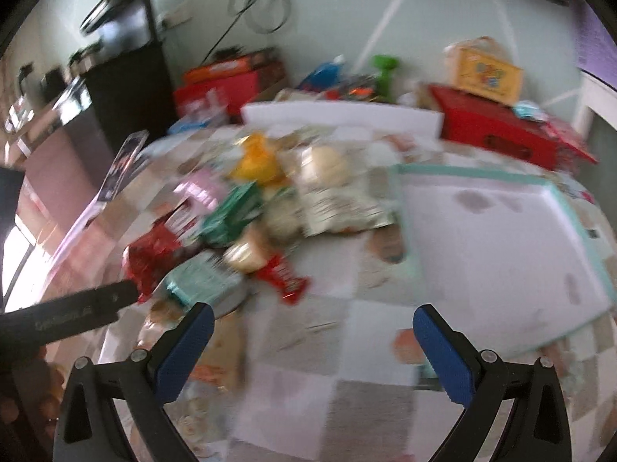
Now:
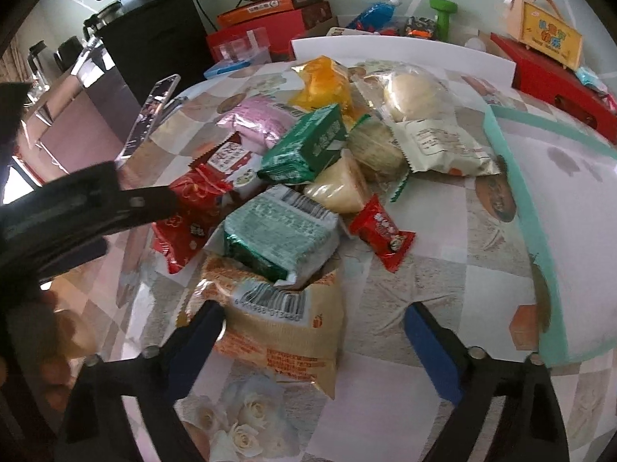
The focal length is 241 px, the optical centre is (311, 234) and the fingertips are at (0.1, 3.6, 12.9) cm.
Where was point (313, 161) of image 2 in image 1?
[233, 229]
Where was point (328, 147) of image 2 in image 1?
[246, 217]
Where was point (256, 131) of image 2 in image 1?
[201, 200]
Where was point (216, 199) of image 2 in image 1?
[170, 253]
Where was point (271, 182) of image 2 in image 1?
[207, 243]
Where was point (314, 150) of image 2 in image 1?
[234, 220]
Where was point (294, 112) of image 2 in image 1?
[229, 184]
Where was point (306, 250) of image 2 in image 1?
[217, 298]
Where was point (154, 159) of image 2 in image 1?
[123, 214]
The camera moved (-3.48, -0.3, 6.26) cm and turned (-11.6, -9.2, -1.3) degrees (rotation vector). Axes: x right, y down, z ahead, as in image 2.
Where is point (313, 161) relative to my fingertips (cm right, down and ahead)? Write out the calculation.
Same point in image 1: (233, 229)
Lens distortion: too large to triangulate
Depth ~ 13.8 cm
Right of the camera = (x - centre x) * depth / focal length = (313 - 311) * 13.8 / 241 = 0.1 cm
Down from the camera = (y - centre y) * depth / focal length = (161 - 234) * 13.8 / 241 = -4.2 cm
Offset = (right, down, depth) - fingertips = (0.1, -4.2, 13.8) - (0.1, 3.6, 12.9) = (0.0, -7.8, 0.9) cm
Is that point where the fingertips would close? no
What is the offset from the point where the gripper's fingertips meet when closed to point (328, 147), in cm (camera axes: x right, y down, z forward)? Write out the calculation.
Same point in image 1: (246, 217)
Lens distortion: too large to triangulate
Depth ~ 15.0 cm
Right of the camera ~ 1.1 cm
Down from the camera ~ -5.7 cm
Offset = (right, down, depth) - fingertips = (1.1, -5.7, 15.0) - (0.1, 3.6, 12.9) = (1.0, -9.3, 2.1) cm
Is that point where the fingertips would close? no
